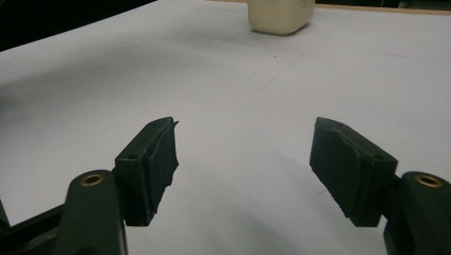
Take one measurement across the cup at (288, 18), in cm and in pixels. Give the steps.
Real size ≈ 9.3 cm
Edges: (248, 18), (312, 18)
Size in pixels = 312 − 248 = 64 px
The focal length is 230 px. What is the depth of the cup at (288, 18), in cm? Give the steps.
Depth = focal length × real size / size in pixels = 230 × 9.3 / 64 = 33.4 cm
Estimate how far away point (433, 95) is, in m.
0.193
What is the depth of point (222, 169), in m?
0.160
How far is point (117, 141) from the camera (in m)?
0.196
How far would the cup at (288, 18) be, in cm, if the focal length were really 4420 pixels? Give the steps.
Depth = focal length × real size / size in pixels = 4420 × 9.3 / 64 = 642.3 cm
